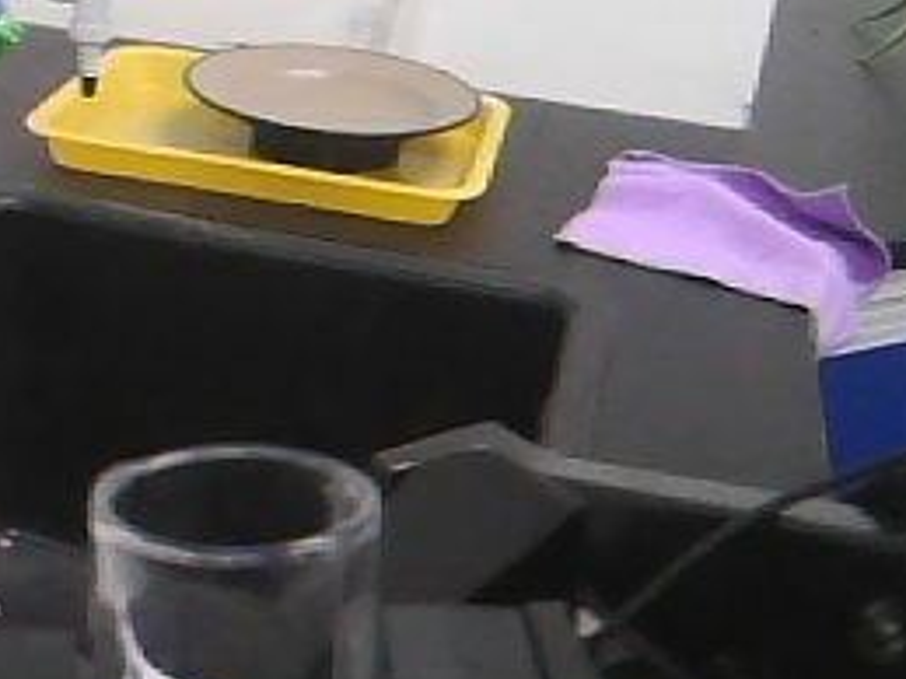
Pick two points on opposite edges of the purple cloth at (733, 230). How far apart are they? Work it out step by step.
True size ≈ 21.1 cm
Edges: (605, 177), (876, 290)
Size in the image = sqrt((876 - 605)^2 + (290 - 177)^2) = 294 px
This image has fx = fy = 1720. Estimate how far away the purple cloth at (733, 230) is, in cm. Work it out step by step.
Depth = focal length * true size / size in the image = 1720 * 21.1 / 294 = 123.4 cm
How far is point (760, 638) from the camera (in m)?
0.212
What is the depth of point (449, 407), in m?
1.117
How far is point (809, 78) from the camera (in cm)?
161.6
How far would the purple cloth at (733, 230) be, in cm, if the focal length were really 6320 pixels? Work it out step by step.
Depth = focal length * true size / size in the image = 6320 * 21.1 / 294 = 453.6 cm
